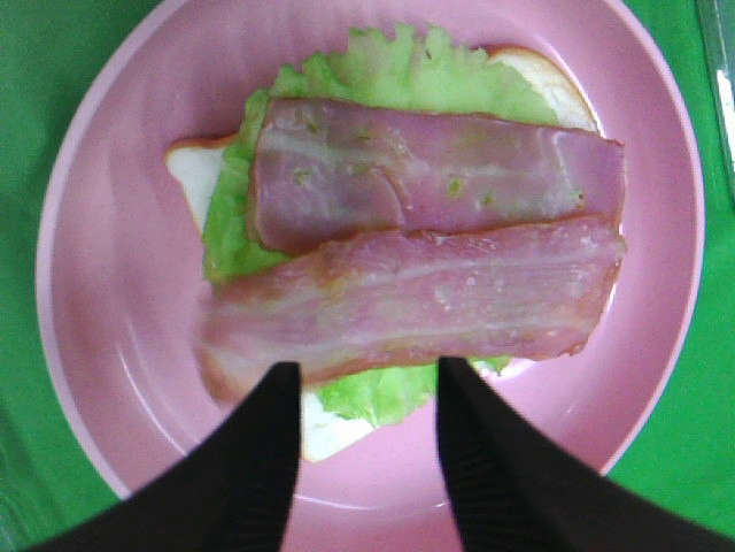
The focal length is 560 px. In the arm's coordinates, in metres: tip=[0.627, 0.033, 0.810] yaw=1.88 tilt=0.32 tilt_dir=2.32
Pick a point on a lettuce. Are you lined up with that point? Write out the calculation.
Lettuce: at (407, 71)
Where the gripper would land: (316, 324)
Offset right in the picture ≈ 0.027 m
Offset up in the picture ≈ 0.071 m
Picture right, in the arm's axes = (cos(yaw), sin(yaw)) = (cos(1.88), sin(1.88)) = (-0.304, 0.953)
Picture up, in the arm's axes = (-sin(yaw), cos(yaw)) = (-0.953, -0.304)
Move = offset right × picture right + offset up × picture up = 0.027 × (-0.304, 0.953) + 0.071 × (-0.953, -0.304) = (-0.076, 0.004) m
Target = tip + move = (0.627, 0.033) + (-0.076, 0.004) = (0.551, 0.037) m
Length of the move = √((-0.076)² + 0.004²) = 0.076 m
Lined up (within 0.02 m)? 0.076 ≥ 0.02, so no
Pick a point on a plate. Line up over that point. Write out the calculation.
Plate: at (121, 286)
Where the gripper would land: (316, 324)
Offset right in the picture ≈ -0.053 m
Offset up in the picture ≈ 0.009 m
Picture right, in the arm's axes = (cos(yaw), sin(yaw)) = (cos(1.88), sin(1.88)) = (-0.304, 0.953)
Picture up, in the arm's axes = (-sin(yaw), cos(yaw)) = (-0.953, -0.304)
Move = offset right × picture right + offset up × picture up = -0.053 × (-0.304, 0.953) + 0.009 × (-0.953, -0.304) = (0.008, -0.053) m
Target = tip + move = (0.627, 0.033) + (0.008, -0.053) = (0.635, -0.020) m
Length of the move = √(0.008² + (-0.053)²) = 0.054 m
Lined up before the move (within 0.02 m)? 0.054 ≥ 0.02, so no
